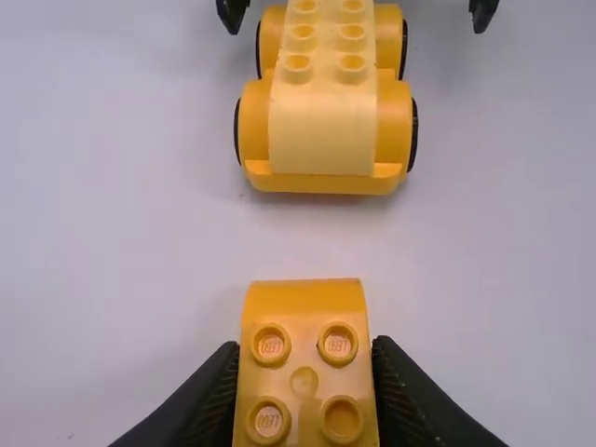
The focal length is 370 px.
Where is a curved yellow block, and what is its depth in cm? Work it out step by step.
Location: (302, 307)
Edge pixels: (239, 362), (372, 362)
Size in the image = 372 - 239 = 133 px
True size ≈ 3.1 cm
Depth = focal length · true size / size in the image = 370 · 3.1 / 133 = 8.6 cm
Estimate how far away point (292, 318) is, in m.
0.091
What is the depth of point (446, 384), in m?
0.101
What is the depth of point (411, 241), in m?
0.124
